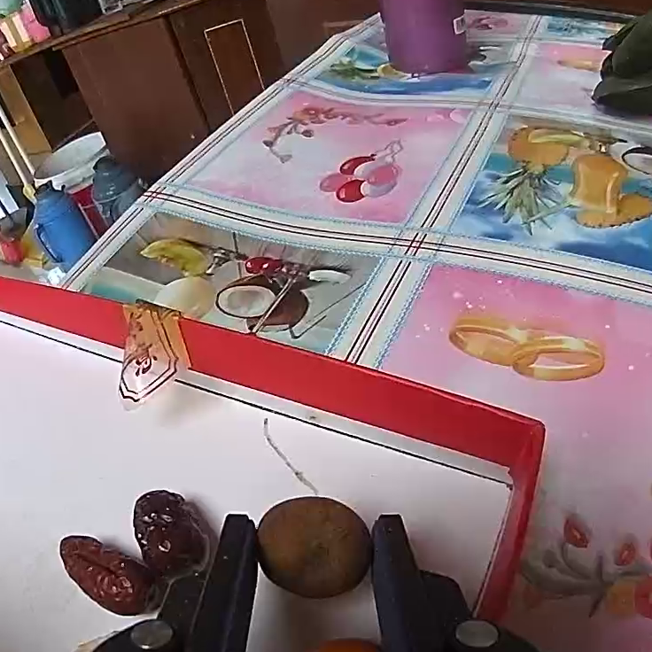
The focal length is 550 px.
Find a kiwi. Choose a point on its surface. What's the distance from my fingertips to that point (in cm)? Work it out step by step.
Where the fingertips would meet: at (316, 539), depth ≈ 12.9 cm
Kiwi: at (316, 547), depth ≈ 11.5 cm
Forward = object depth - fingertip depth = 11.5 - 12.9 = -1.4 cm
Right of the fingertips ≈ 0.0 cm
Down from the fingertips ≈ -0.2 cm
Total distance = √(forward² + right² + down²) = √((-1.4)² + 0.0² + (-0.2)²) = 1.4 cm
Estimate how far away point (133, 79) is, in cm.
122.8
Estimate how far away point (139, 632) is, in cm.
7.8
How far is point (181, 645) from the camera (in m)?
0.08
